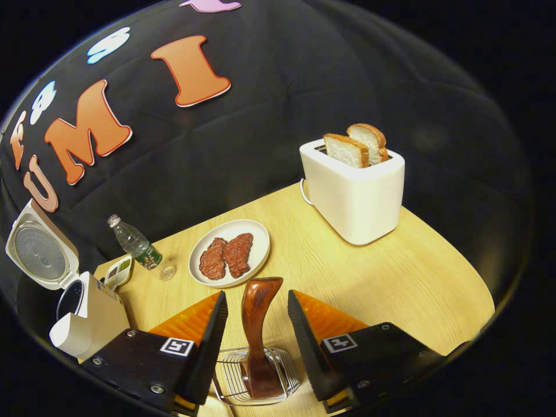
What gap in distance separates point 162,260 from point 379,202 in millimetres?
471

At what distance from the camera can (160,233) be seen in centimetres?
59.1

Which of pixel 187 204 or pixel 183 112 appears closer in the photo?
pixel 183 112

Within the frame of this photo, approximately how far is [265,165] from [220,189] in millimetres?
166

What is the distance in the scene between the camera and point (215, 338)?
86 millimetres

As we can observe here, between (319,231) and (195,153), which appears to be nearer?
(319,231)

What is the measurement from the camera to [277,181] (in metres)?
0.62

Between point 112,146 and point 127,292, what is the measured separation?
1.678 ft

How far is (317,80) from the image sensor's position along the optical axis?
1.446 feet

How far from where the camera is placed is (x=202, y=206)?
586 mm

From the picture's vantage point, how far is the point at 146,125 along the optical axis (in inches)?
14.86

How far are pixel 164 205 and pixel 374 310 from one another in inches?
25.36

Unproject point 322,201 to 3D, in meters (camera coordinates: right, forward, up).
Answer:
(0.091, 0.372, 0.015)

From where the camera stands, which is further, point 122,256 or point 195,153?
point 122,256

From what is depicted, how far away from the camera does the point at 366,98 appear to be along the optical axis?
0.50 m

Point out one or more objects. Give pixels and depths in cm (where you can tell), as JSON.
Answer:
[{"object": "toaster", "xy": [352, 193], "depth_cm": 24.7}, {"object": "wooden spoon", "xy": [256, 325], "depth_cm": 12.4}, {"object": "chopstick holder", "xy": [255, 376]}, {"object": "desk", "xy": [402, 272], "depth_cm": 23.8}, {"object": "bottle", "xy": [136, 242], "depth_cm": 31.6}, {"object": "plate", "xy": [255, 231], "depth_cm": 43.7}]

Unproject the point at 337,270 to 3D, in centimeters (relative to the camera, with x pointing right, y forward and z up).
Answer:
(10.5, 29.2, -11.9)

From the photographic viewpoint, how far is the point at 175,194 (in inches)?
20.89
